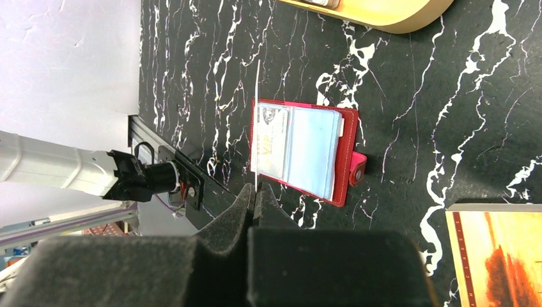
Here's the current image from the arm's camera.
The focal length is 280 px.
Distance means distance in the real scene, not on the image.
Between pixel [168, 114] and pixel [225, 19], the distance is 27 cm.
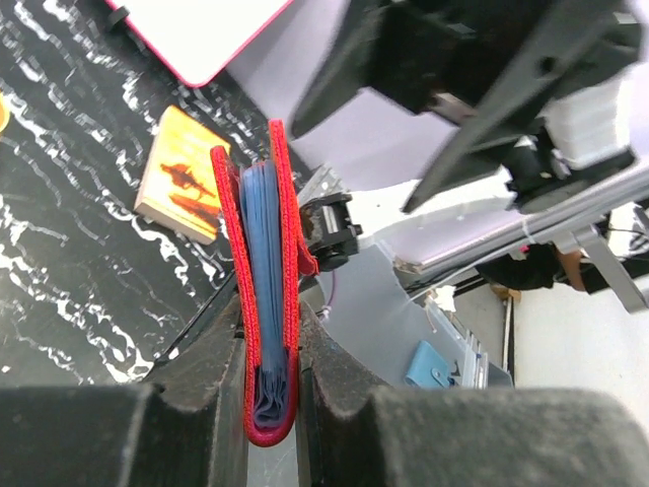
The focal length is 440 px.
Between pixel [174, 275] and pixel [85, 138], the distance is 20 cm.
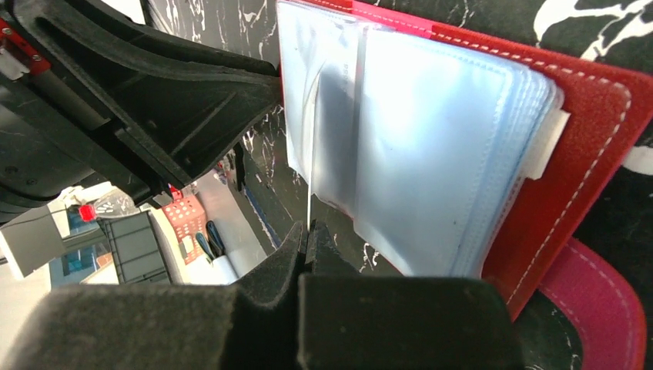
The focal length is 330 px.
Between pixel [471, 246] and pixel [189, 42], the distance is 17 cm.
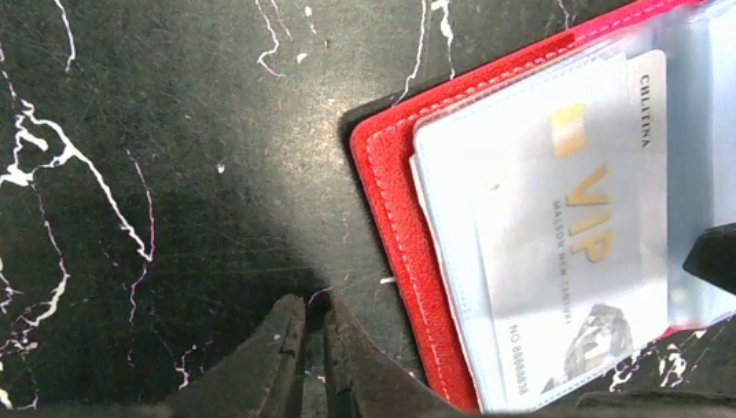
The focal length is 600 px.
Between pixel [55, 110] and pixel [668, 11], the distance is 14 cm.
